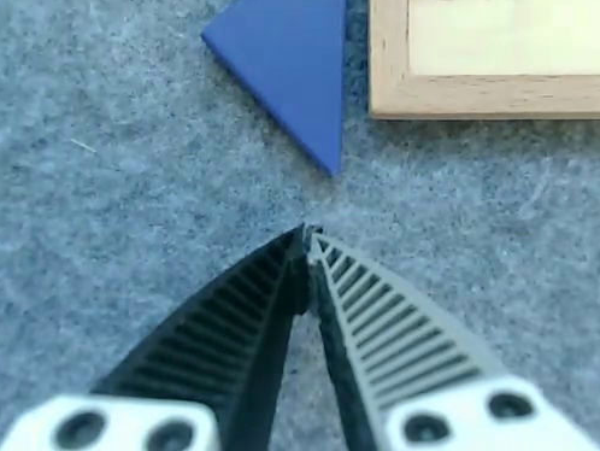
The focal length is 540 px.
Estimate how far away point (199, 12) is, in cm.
13.7
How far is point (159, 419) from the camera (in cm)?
7.1
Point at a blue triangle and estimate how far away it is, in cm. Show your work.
Pixel: (281, 37)
Endpoints: (202, 36), (343, 41)
Apparent size = √((343 - 202)² + (41 - 36)²) = 141 px
Actual size ≈ 3.3 cm
Depth = focal length · actual size / apparent size = 540 · 3.3 / 141 = 12.6 cm
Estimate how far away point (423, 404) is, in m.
0.073
